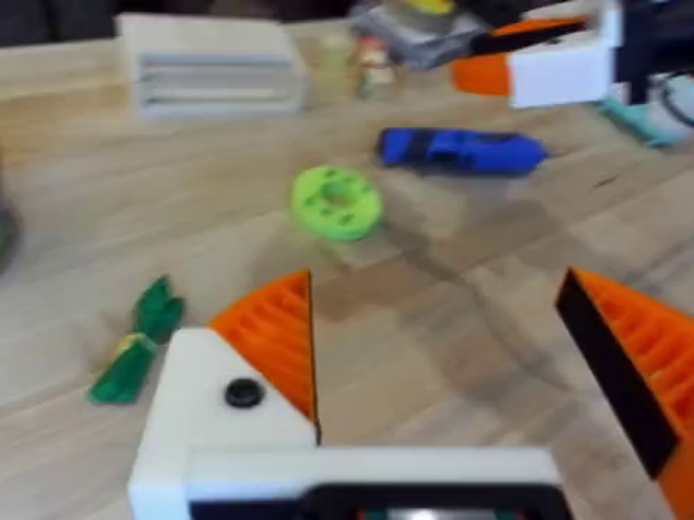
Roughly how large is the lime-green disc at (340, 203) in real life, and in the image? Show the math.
Actual size ≈ 9.0 cm
Edge pixels: (292, 203), (382, 203)
Size in the image = 382 - 292 = 90 px
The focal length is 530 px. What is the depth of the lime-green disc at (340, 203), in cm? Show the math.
Depth = focal length · actual size / size in the image = 530 · 9.0 / 90 = 53.0 cm
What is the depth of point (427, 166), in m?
0.609
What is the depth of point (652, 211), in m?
0.657
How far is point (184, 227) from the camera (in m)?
0.472
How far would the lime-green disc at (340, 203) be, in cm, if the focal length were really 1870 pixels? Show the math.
Depth = focal length · actual size / size in the image = 1870 · 9.0 / 90 = 187.0 cm
